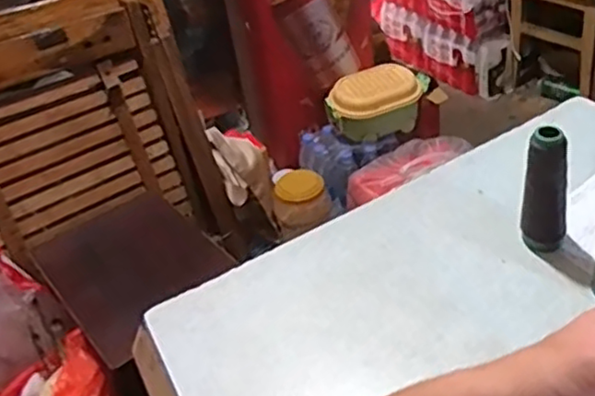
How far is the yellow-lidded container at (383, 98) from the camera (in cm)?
158.9
